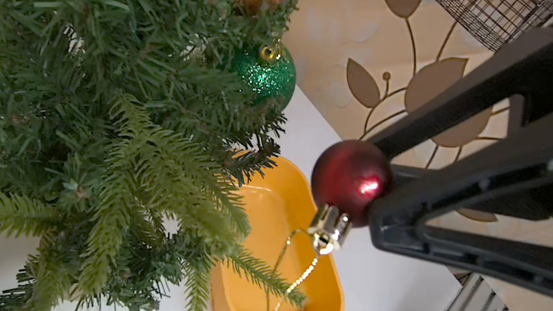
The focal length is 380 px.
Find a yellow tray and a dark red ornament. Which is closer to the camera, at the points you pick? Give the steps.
Yellow tray: pixel (280, 205), depth: about 59.3 cm
Dark red ornament: pixel (352, 172), depth: about 12.5 cm
Depths: 12.5 < 59.3
Answer: dark red ornament
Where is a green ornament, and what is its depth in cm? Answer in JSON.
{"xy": [264, 68], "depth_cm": 23.3}
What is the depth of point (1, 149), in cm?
17.5
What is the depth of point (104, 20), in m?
0.175
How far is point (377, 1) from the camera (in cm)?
73.8
